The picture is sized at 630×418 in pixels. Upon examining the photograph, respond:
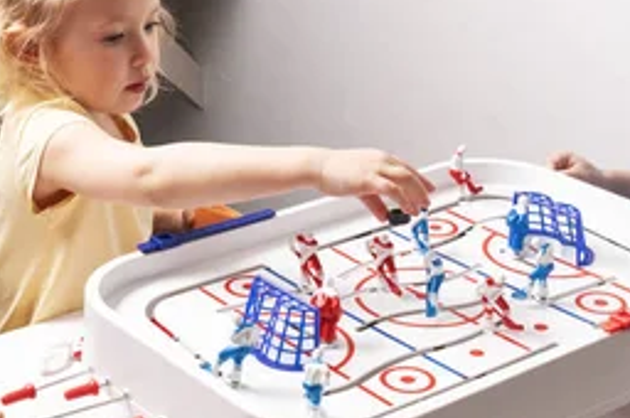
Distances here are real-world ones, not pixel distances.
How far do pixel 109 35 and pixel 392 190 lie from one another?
39cm

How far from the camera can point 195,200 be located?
4.26 ft

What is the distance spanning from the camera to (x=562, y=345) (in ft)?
3.54

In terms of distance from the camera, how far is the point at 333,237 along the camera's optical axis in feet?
4.25

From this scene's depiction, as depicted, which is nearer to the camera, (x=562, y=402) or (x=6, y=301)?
(x=562, y=402)

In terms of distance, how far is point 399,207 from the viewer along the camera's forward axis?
4.04 feet

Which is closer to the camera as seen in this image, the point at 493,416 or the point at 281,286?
the point at 493,416

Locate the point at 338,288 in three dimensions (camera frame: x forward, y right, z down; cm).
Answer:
(119, 2, 7)

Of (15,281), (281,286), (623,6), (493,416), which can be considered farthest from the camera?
(623,6)

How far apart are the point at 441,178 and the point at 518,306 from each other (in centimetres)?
27

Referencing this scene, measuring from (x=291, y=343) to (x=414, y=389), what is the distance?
10 centimetres

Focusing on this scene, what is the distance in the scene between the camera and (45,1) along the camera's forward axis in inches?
55.8

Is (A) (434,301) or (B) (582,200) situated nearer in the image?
(A) (434,301)

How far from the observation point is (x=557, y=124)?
84.7 inches

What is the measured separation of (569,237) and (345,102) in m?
1.34

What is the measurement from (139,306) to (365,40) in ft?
4.66

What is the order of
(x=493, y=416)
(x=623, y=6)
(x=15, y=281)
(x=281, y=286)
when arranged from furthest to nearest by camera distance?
1. (x=623, y=6)
2. (x=15, y=281)
3. (x=281, y=286)
4. (x=493, y=416)

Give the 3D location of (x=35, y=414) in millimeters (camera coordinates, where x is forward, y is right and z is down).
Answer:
(1141, -222, 163)

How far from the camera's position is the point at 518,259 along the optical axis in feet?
4.10

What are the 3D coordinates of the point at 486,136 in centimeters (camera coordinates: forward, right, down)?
(229, 27, -12)

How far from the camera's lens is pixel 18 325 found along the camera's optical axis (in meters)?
1.43

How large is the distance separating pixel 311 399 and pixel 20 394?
0.28 metres

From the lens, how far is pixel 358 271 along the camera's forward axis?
1.23 metres
